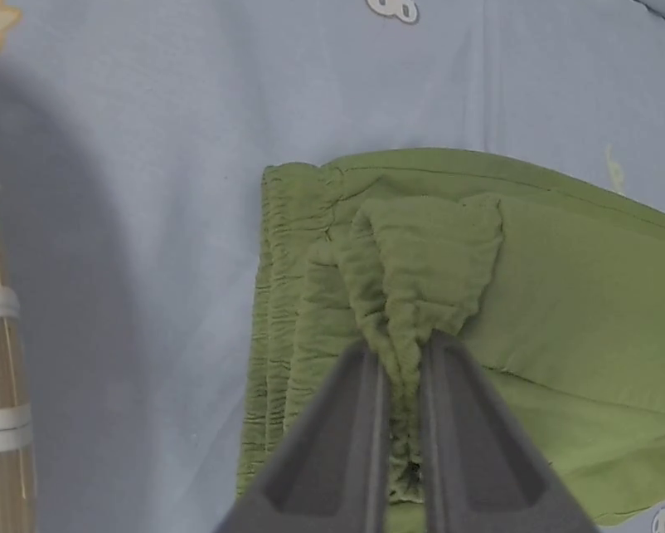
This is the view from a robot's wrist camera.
- Which is closer to the camera if you compare the spot at (161, 487) and the spot at (646, 133)?
- the spot at (161, 487)
- is the spot at (232, 359) closer than 0.37 m to the camera
- yes
- Based on this photo, what's the distance between the spot at (329, 61) and the spot at (260, 230)?
- 0.105 m
- Is the distance from the camera to the spot at (329, 61) smaller than the distance from the camera to the spot at (118, 277)?
- no
